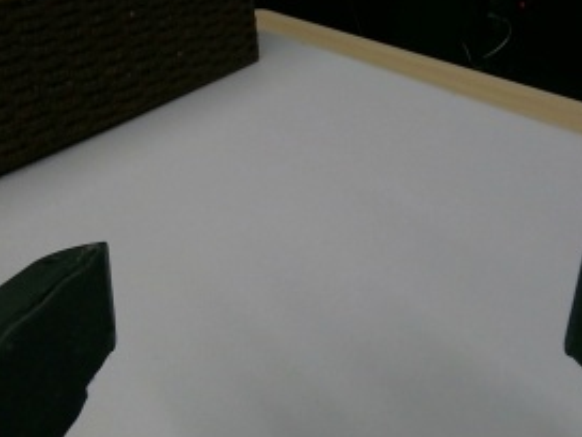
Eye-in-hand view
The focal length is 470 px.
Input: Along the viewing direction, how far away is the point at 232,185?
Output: 13.9 inches.
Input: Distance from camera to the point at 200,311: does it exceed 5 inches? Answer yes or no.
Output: Yes.
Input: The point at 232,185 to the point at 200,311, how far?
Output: 4.6 inches.
